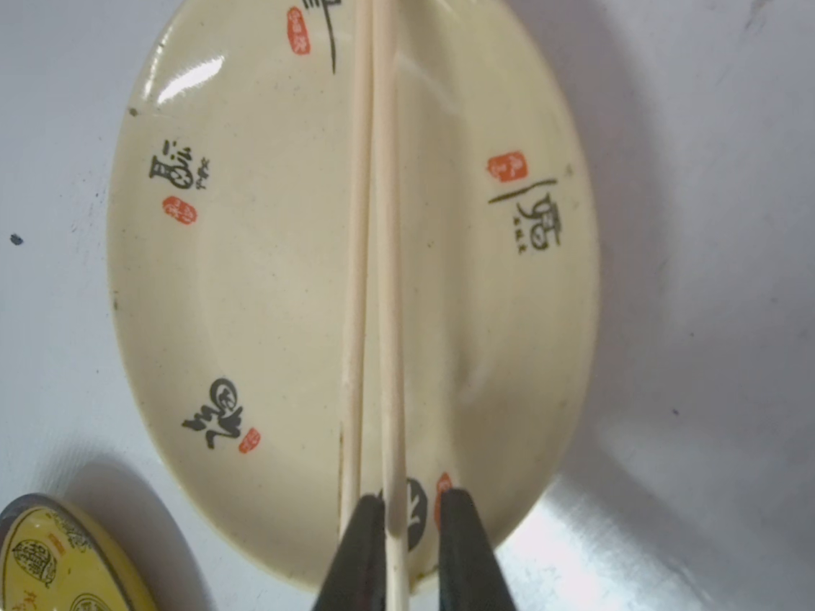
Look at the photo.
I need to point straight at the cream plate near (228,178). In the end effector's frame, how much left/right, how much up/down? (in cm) left: 4.7, then up: 3.8
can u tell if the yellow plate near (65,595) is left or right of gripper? left
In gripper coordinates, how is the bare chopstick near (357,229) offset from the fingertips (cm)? left: 0.6, then up: 3.7, then forward: 4.6
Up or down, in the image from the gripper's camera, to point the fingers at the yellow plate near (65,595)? down
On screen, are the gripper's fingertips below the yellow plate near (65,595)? no
